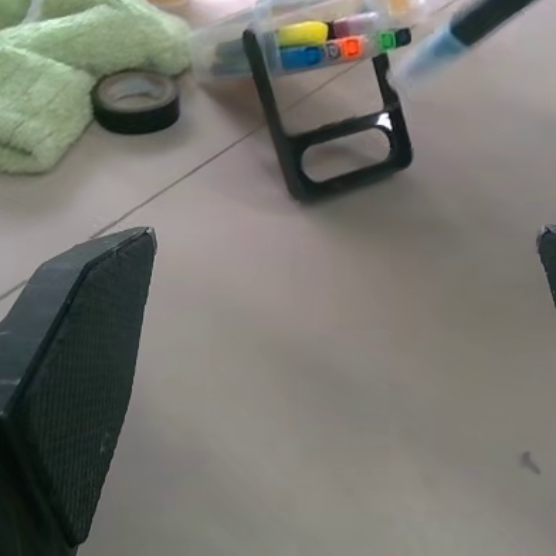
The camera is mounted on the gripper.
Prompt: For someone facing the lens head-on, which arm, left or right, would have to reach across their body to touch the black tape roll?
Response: left

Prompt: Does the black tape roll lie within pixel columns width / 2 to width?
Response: no

